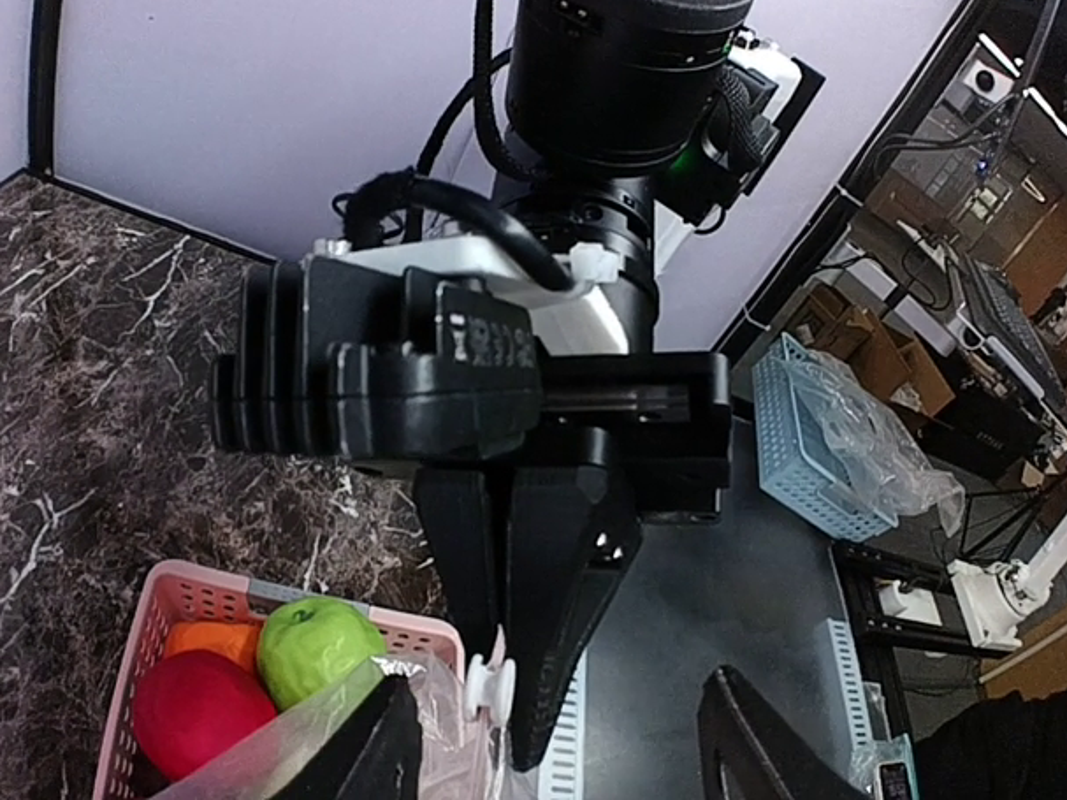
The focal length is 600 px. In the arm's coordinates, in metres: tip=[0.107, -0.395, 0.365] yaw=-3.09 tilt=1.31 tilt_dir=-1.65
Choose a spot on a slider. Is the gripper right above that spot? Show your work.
Slider: at (487, 697)
Going straight down, the gripper lands: below the image
Offset right in the image ≈ 0.002 m
Offset up in the image ≈ 0.014 m
Image right, in the arm's axes = (cos(yaw), sin(yaw)) = (cos(-3.09), sin(-3.09)) = (-0.999, -0.052)
Image up, in the arm's axes = (-sin(yaw), cos(yaw)) = (0.052, -0.999)
Move = offset right × image right + offset up × image up = 0.002 × (-0.999, -0.052) + 0.014 × (0.052, -0.999) = (-0.001, -0.014) m
New position = tip + move = (0.107, -0.395) + (-0.001, -0.014) = (0.106, -0.409) m
Distance to move = √((-0.001)² + (-0.014)²) = 0.014 m
Lined up (within 0.02 m)? 0.014 < 0.02, so yes
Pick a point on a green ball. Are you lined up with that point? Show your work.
Green ball: at (320, 647)
Going straight down, the gripper lands: below the image
Offset right in the image ≈ -0.032 m
Offset up in the image ≈ 0.089 m
Image right, in the arm's axes = (cos(yaw), sin(yaw)) = (cos(-3.09), sin(-3.09)) = (-0.999, -0.052)
Image up, in the arm's axes = (-sin(yaw), cos(yaw)) = (0.052, -0.999)
Move = offset right × image right + offset up × image up = -0.032 × (-0.999, -0.052) + 0.089 × (0.052, -0.999) = (0.037, -0.087) m
New position = tip + move = (0.107, -0.395) + (0.037, -0.087) = (0.144, -0.482) m
Distance to move = √(0.037² + (-0.087)²) = 0.095 m
Lined up (within 0.02 m)? 0.095 ≥ 0.02, so no
